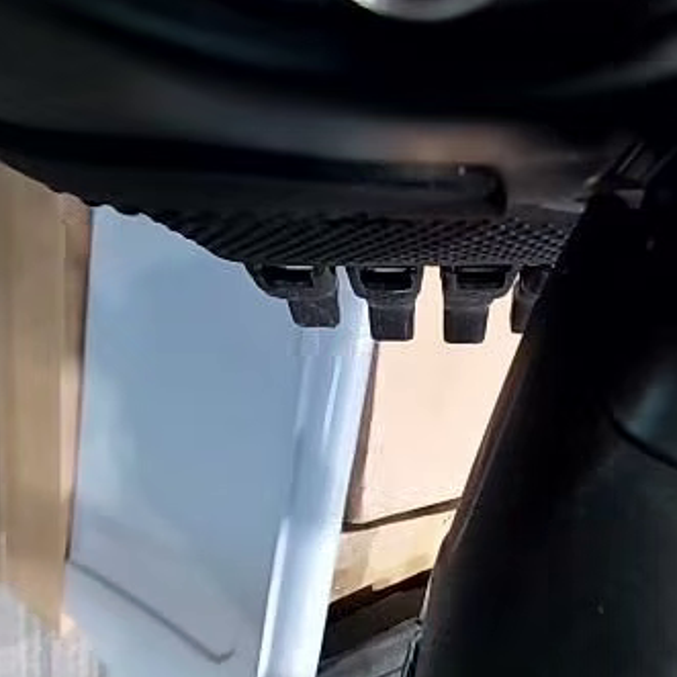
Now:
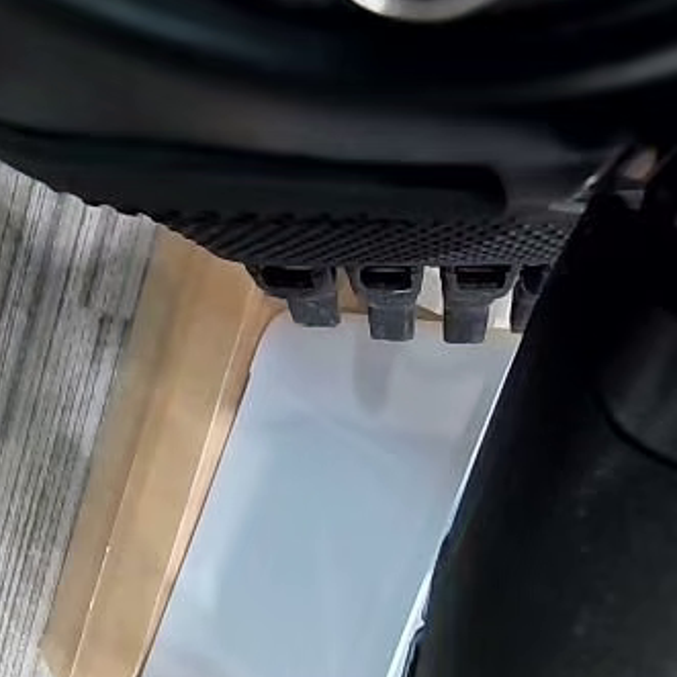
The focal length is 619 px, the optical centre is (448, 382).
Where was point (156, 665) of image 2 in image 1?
[80, 543]
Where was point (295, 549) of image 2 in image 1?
[184, 385]
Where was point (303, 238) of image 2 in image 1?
on the gripper
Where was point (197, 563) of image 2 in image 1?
[98, 430]
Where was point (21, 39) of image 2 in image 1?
on the gripper
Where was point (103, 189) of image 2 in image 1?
on the gripper
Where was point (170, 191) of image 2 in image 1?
on the gripper
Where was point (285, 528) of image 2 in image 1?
[170, 366]
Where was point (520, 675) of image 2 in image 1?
on the gripper
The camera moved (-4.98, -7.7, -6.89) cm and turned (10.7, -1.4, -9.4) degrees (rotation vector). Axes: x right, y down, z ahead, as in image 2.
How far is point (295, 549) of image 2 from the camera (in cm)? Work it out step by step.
In image 1: (184, 385)
Lens distortion: small
Corrected for the turn = (184, 385) rotated by (-10.7, 1.4, 9.4) degrees = (192, 458)
Parallax in x = 192 - 295 = -103 px
Pixels from centre = 192 - 448 = -256 px
Depth = (focal length * move right - pixels from centre * move ahead) / parallax = (619 * (-4.98) - (-256) * (-6.89)) / (-103) = (-3082.62 - 1763.84) / (-103) = -4846.46 / (-103) = 47.1 cm
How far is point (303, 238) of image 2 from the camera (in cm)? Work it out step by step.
In image 1: it moves with the camera, so can't triangulate
Depth ~ 8.6 cm
